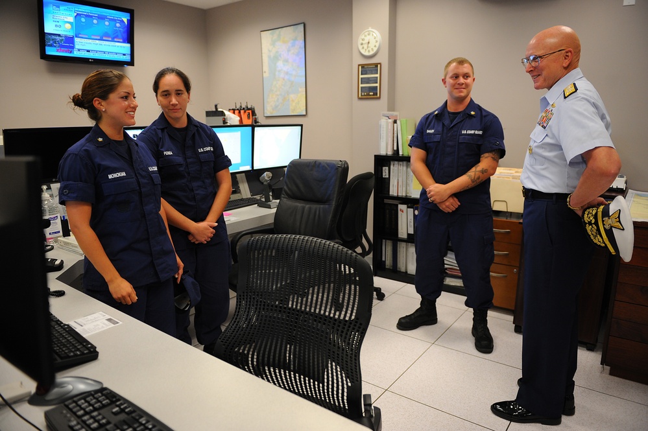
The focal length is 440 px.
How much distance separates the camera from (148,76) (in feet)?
15.8

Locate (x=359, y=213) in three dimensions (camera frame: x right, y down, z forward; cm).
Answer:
(25, -1, 306)

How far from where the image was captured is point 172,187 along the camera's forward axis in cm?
220

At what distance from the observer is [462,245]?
2.67m

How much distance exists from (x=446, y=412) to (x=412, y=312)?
1152mm

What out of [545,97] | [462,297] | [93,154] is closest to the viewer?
[93,154]

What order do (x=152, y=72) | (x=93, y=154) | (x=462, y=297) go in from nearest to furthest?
1. (x=93, y=154)
2. (x=462, y=297)
3. (x=152, y=72)

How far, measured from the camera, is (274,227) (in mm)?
3010

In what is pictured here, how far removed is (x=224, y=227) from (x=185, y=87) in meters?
0.74

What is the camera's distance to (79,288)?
2334 millimetres

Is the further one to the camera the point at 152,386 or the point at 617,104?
the point at 617,104

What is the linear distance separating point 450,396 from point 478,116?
1591 mm

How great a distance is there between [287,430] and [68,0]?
14.5 ft

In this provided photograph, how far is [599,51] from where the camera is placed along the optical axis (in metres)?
3.01

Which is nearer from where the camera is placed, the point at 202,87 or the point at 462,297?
the point at 462,297

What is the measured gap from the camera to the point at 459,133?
104 inches

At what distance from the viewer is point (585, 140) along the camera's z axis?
162 centimetres

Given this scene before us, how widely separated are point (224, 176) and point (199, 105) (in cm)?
334

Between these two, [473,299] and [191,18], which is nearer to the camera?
[473,299]

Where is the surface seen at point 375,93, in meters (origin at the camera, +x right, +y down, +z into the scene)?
(0.46, -1.10, 3.90)

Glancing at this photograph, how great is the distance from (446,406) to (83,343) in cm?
164

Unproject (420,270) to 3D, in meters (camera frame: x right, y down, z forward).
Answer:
(0.63, 0.36, 2.86)

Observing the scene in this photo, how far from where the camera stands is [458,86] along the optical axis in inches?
102
